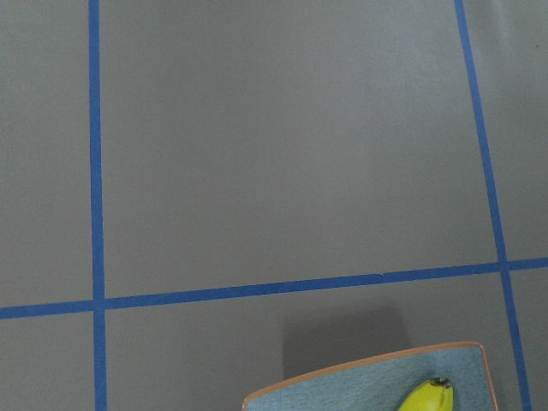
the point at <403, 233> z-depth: 41.0 cm
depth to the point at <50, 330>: 35.6 cm
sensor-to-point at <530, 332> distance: 41.0 cm
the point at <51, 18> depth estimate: 39.9 cm
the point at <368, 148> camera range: 41.9 cm
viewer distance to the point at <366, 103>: 42.7 cm
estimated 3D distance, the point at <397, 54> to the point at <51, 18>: 36.4 cm
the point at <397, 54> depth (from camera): 44.0 cm
